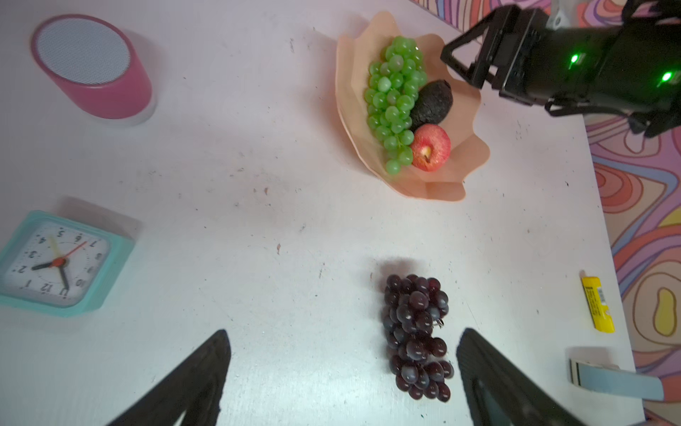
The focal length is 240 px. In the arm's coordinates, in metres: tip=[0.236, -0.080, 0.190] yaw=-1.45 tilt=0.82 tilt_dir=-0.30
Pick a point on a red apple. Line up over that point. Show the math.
Red apple: pixel (430, 147)
Where the gripper would land: (270, 305)
Gap right in the image ≈ 0.188 m
Gap up in the image ≈ 0.185 m
Image right, in the arm's axes = (cos(yaw), sin(yaw)) = (cos(-1.45), sin(-1.45)) = (0.121, -0.993)
Image up, in the arm's axes = (-sin(yaw), cos(yaw)) = (0.993, 0.121)
Move = gap right × image right + gap up × image up = 0.188 × (0.121, -0.993) + 0.185 × (0.993, 0.121) = (0.206, -0.164) m
New position = tip + move = (0.236, -0.080) + (0.206, -0.164) = (0.442, -0.244) m
Distance to move = √(0.206² + (-0.164)²) = 0.263 m
Lined up already (within 0.02 m)? 0.263 ≥ 0.02, so no
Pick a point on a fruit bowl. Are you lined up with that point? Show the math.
Fruit bowl: pixel (475, 154)
Where the gripper would land: (270, 305)
Gap right in the image ≈ 0.272 m
Gap up in the image ≈ 0.191 m
Image right, in the arm's axes = (cos(yaw), sin(yaw)) = (cos(-1.45), sin(-1.45)) = (0.121, -0.993)
Image up, in the arm's axes = (-sin(yaw), cos(yaw)) = (0.993, 0.121)
Move = gap right × image right + gap up × image up = 0.272 × (0.121, -0.993) + 0.191 × (0.993, 0.121) = (0.223, -0.247) m
New position = tip + move = (0.236, -0.080) + (0.223, -0.247) = (0.459, -0.327) m
Distance to move = √(0.223² + (-0.247)²) = 0.333 m
Lined up (within 0.02 m)? 0.333 ≥ 0.02, so no
